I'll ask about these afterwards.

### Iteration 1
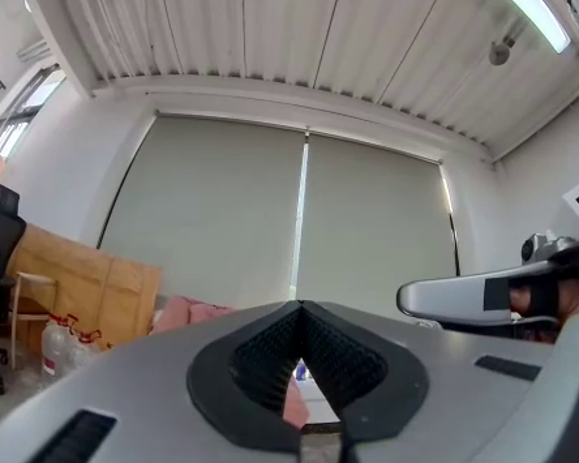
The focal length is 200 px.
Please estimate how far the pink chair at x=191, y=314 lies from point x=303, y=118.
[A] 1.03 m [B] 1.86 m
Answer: B
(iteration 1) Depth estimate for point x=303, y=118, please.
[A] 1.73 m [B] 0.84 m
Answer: A
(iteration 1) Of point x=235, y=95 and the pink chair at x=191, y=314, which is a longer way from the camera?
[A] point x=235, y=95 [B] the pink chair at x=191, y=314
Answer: A

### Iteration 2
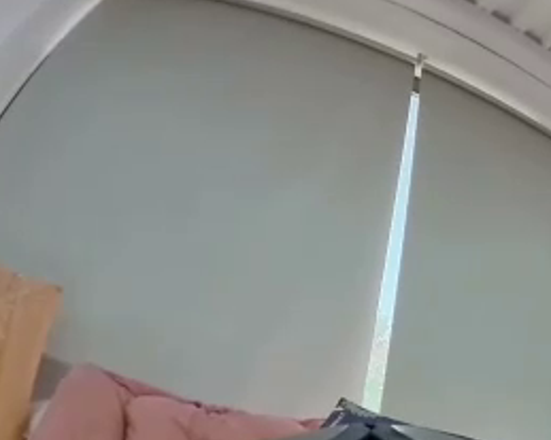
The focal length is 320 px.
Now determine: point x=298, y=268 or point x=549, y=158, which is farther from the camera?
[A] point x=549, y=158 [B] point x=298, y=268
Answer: A
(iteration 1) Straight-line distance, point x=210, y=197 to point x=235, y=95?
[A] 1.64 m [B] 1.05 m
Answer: B
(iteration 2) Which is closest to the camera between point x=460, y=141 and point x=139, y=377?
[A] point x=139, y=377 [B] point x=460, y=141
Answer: A
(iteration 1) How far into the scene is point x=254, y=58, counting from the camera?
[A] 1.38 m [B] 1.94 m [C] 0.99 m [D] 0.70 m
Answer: A
